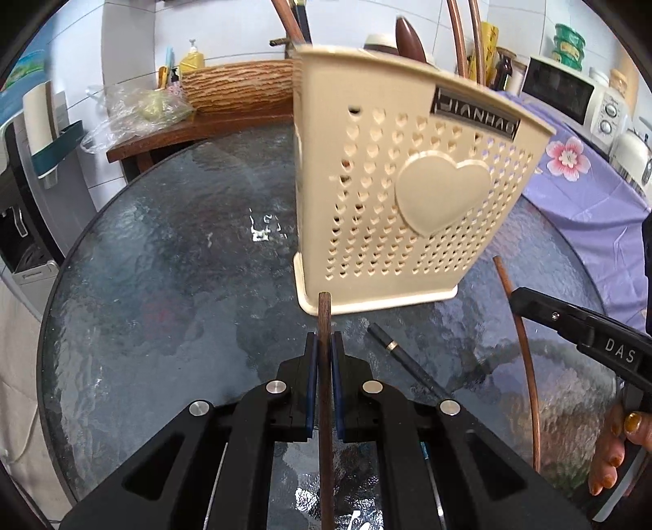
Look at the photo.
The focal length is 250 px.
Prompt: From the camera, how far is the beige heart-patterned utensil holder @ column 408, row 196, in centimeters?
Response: I'd estimate 10 centimeters.

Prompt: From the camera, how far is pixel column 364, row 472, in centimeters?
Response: I'd estimate 11 centimeters.

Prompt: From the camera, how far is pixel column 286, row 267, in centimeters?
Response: I'd estimate 20 centimeters.

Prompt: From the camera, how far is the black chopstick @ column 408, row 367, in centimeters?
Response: I'd estimate 15 centimeters.

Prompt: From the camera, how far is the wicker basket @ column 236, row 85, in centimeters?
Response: I'd estimate 44 centimeters.

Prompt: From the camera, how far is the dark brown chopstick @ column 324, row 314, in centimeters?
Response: I'd estimate 13 centimeters.

